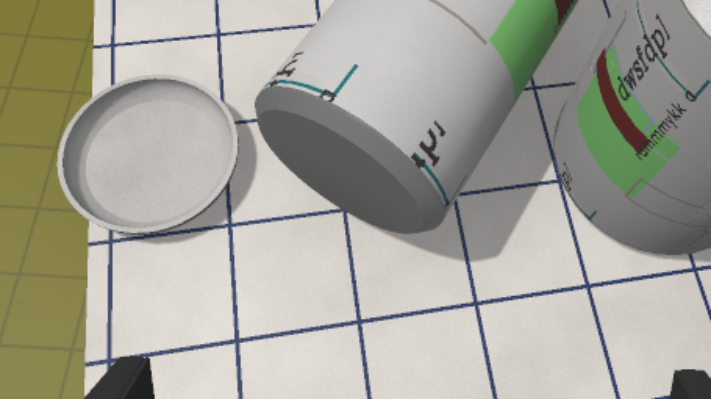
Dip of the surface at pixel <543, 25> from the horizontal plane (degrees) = 64
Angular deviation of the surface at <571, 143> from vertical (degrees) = 0
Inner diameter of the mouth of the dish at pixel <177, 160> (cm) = 5
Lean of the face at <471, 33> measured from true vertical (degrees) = 63
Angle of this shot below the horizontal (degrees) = 69
